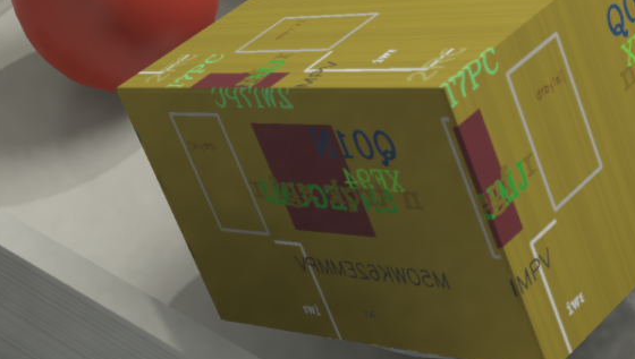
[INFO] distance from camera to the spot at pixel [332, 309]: 36 centimetres
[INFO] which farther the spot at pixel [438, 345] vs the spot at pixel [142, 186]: the spot at pixel [142, 186]
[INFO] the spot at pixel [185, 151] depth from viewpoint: 36 centimetres
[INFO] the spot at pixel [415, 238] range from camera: 32 centimetres
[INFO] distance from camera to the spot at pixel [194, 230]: 38 centimetres
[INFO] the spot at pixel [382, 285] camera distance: 34 centimetres
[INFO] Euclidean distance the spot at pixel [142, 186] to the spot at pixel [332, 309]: 19 centimetres
